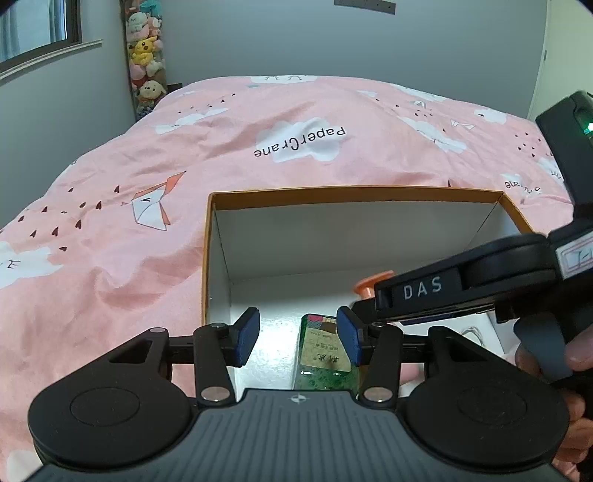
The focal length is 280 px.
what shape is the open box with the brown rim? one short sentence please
it's rectangular, with straight sides and an open top.
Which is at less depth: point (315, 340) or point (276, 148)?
Point (315, 340).
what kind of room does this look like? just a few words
a bedroom with pink bedding
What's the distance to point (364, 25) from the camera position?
54.3 inches.
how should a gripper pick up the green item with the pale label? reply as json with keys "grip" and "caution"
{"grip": "close the jaws gently on its two opposite sides and lift straight up", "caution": "don't squeeze too hard, and avoid bumping the box walls or the things next to it"}
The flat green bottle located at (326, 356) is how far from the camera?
7.4 inches.
